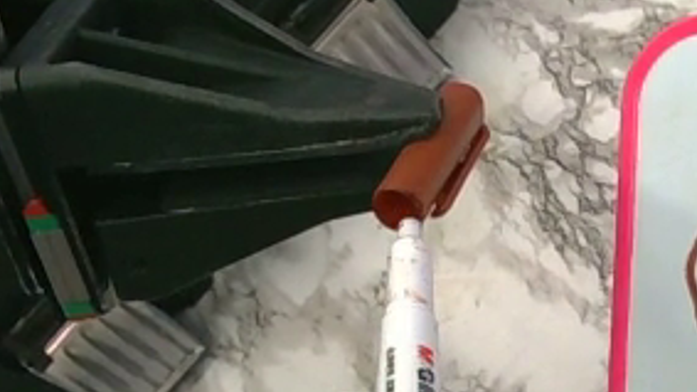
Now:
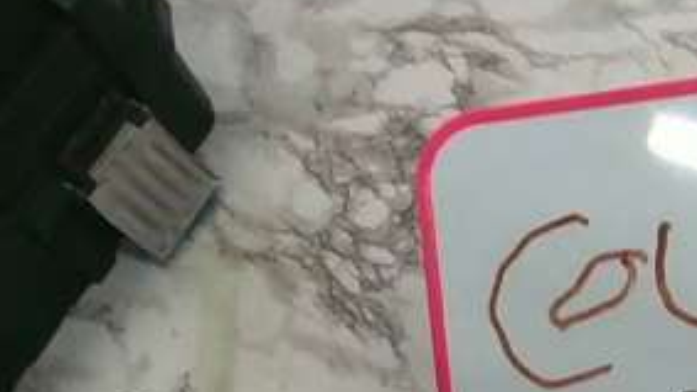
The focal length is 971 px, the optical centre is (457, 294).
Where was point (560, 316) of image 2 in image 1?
out of view
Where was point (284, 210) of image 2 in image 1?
[513, 109]
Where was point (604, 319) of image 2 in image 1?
out of view
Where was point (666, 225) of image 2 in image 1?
out of view
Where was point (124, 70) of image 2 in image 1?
out of view
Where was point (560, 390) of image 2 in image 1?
out of view
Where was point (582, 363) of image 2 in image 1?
out of view
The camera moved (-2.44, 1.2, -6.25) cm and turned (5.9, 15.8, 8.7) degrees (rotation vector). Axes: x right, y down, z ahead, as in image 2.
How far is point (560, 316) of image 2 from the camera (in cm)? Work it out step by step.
Match in image 1: out of view, so can't triangulate
Depth ≈ 35.4 cm
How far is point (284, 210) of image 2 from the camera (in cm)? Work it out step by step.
Match in image 1: (513, 109)
Lens distortion: small
With the camera's turn undone = (513, 109) rotated by (-5.9, -15.8, -8.7) degrees = (222, 222)
Parallax in x = 222 - 284 = -62 px
Pixels from centre = 222 - 457 = -235 px
Depth = (focal length * move right - pixels from centre * move ahead) / parallax = (971 * (-2.44) - (-235) * (-6.25)) / (-62) = (-2369.24 - 1468.75) / (-62) = -3837.99 / (-62) = 61.9 cm
